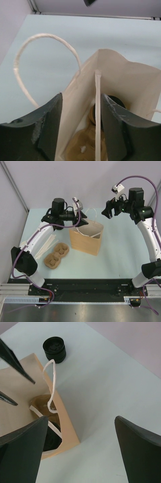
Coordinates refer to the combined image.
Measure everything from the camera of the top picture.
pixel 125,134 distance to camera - 7.2 cm.
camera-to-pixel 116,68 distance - 25.0 cm.
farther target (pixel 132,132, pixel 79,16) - Pixel 79,16.
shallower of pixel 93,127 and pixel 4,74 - Pixel 93,127.
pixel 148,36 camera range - 57.9 cm.
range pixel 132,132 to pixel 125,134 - 1.1 cm.
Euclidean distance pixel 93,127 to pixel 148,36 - 47.1 cm.
